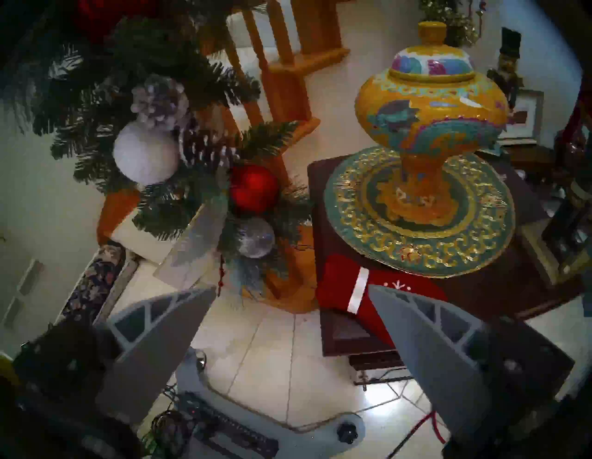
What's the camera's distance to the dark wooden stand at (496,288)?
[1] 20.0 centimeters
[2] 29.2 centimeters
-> 1
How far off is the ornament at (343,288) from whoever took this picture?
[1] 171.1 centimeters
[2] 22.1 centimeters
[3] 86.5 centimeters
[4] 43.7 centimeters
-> 2
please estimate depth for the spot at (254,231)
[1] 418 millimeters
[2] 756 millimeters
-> 1
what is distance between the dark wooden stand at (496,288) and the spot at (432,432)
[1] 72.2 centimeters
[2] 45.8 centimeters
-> 1
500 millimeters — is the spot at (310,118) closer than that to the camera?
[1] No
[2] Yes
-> 1
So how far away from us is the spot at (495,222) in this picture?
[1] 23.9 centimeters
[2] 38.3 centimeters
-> 1
